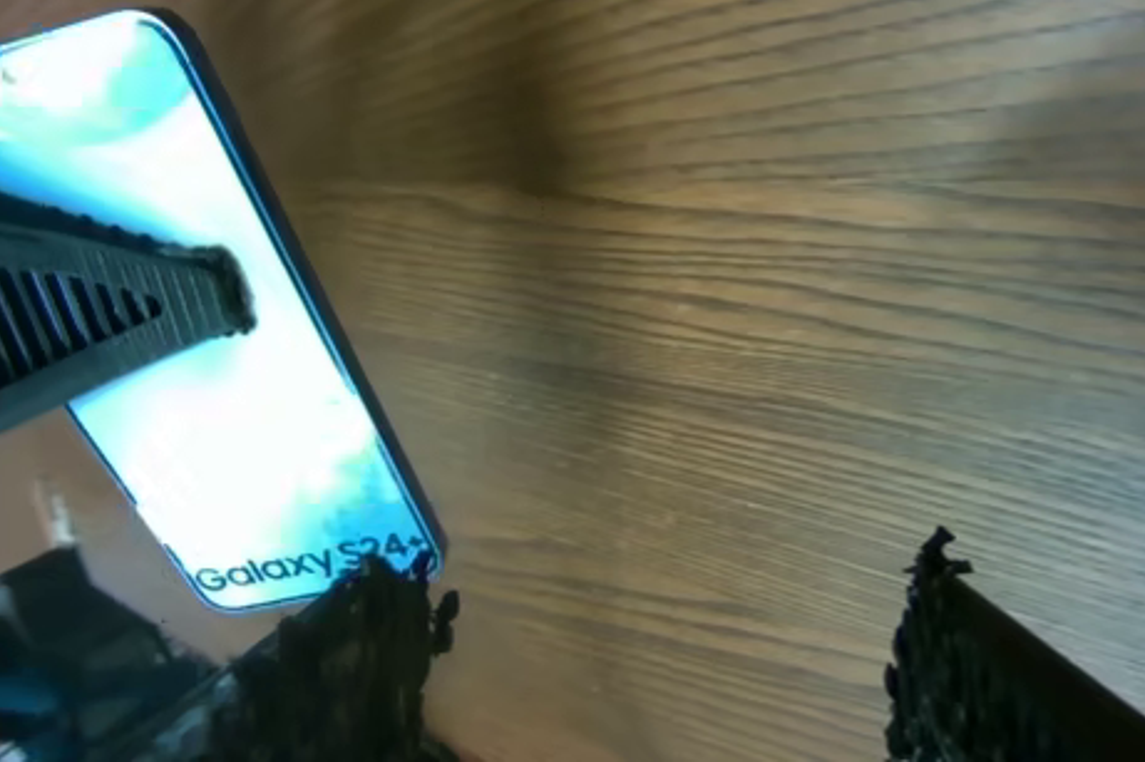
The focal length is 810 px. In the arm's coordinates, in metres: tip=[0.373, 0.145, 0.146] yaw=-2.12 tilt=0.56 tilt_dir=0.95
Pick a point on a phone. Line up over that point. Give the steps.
Phone: pixel (78, 117)
Going straight down, the gripper lands at: (984, 255)
Gap right in the picture ≈ -0.154 m
Gap up in the picture ≈ 0.043 m
Picture right, in the arm's axes = (cos(yaw), sin(yaw)) = (cos(-2.12), sin(-2.12)) = (-0.522, -0.853)
Picture up, in the arm's axes = (-sin(yaw), cos(yaw)) = (0.853, -0.522)
Move = gap right × picture right + gap up × picture up = -0.154 × (-0.522, -0.853) + 0.043 × (0.853, -0.522) = (0.117, 0.109) m
Goal = tip + move = (0.373, 0.145) + (0.117, 0.109) = (0.490, 0.254) m
Length of the move = √(0.117² + 0.109²) = 0.160 m
Lined up before the move (within 0.02 m)? 0.160 ≥ 0.02, so no
